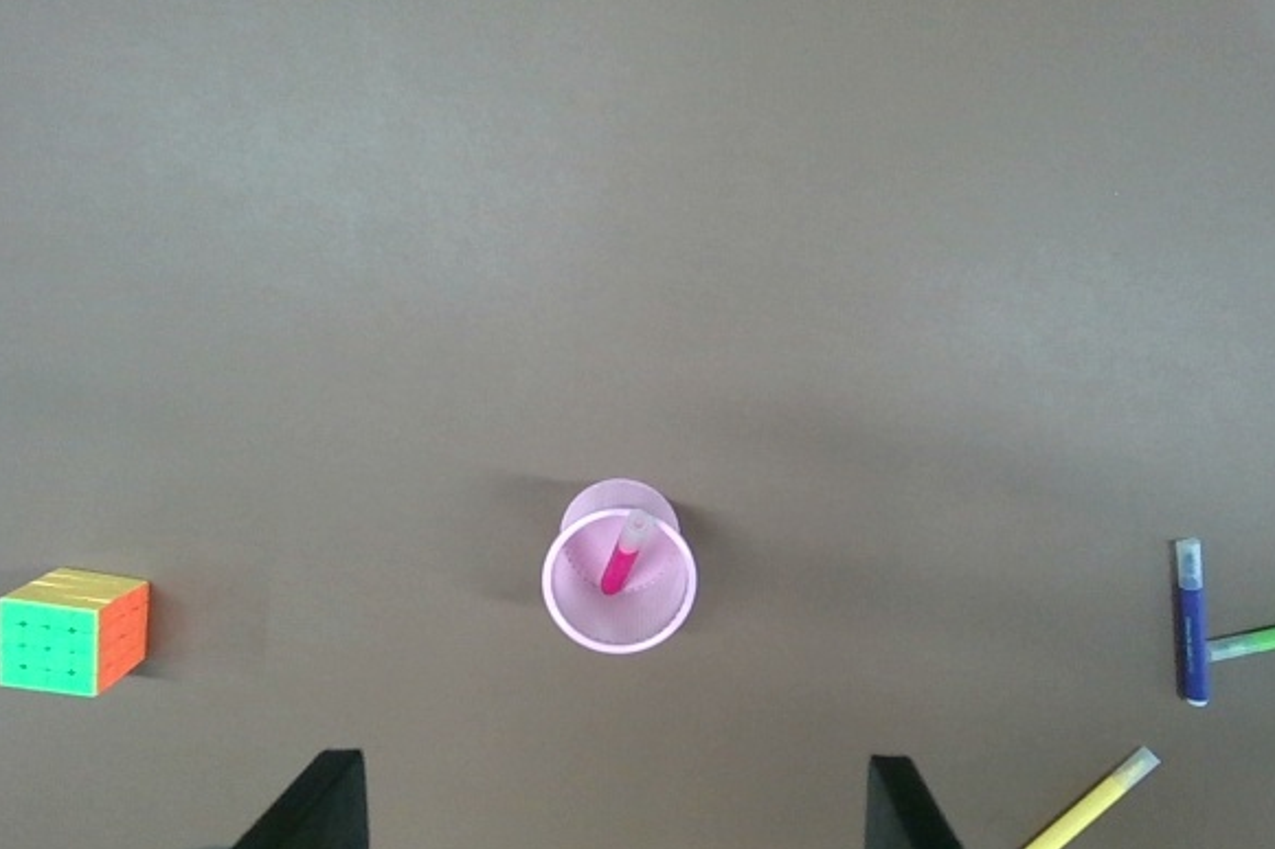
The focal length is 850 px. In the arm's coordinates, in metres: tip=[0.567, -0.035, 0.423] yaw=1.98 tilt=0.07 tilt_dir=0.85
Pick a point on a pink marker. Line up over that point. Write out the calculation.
Pink marker: pixel (637, 525)
Going straight down, the gripper lands at: (637, 490)
Gap right in the image ≈ 0.000 m
Gap up in the image ≈ -0.010 m
Image right, in the arm's axes = (cos(yaw), sin(yaw)) = (cos(1.98), sin(1.98)) = (-0.398, 0.917)
Image up, in the arm's axes = (-sin(yaw), cos(yaw)) = (-0.917, -0.398)
Move = gap right * image right + gap up * image up = 0.000 * (-0.398, 0.917) + (-0.010) * (-0.917, -0.398) = (0.009, 0.004) m
Target = tip + move = (0.567, -0.035) + (0.009, 0.004) = (0.576, -0.031) m
Length of the move = sqrt(0.009^2 + 0.004^2) = 0.010 m
Lined up to begin with (within 0.02 m)? 0.010 < 0.02, so yes
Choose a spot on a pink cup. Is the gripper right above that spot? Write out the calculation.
Pink cup: pixel (624, 624)
Going straight down, the gripper lands at: (637, 490)
Gap right in the image ≈ -0.011 m
Gap up in the image ≈ -0.083 m
Image right, in the arm's axes = (cos(yaw), sin(yaw)) = (cos(1.98), sin(1.98)) = (-0.398, 0.917)
Image up, in the arm's axes = (-sin(yaw), cos(yaw)) = (-0.917, -0.398)
Move = gap right * image right + gap up * image up = -0.011 * (-0.398, 0.917) + (-0.083) * (-0.917, -0.398) = (0.080, 0.023) m
Target = tip + move = (0.567, -0.035) + (0.080, 0.023) = (0.647, -0.012) m
Length of the move = sqrt(0.080^2 + 0.023^2) = 0.083 m
Lined up (within 0.02 m)? 0.083 >= 0.02, so no
